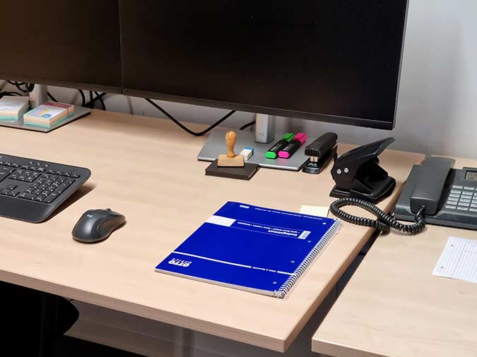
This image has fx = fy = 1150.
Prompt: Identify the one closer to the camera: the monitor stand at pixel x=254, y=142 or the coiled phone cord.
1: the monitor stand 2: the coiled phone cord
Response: 2

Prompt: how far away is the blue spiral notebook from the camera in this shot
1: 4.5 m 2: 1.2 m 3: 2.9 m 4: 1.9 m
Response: 4

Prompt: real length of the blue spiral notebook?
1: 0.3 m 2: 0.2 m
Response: 1

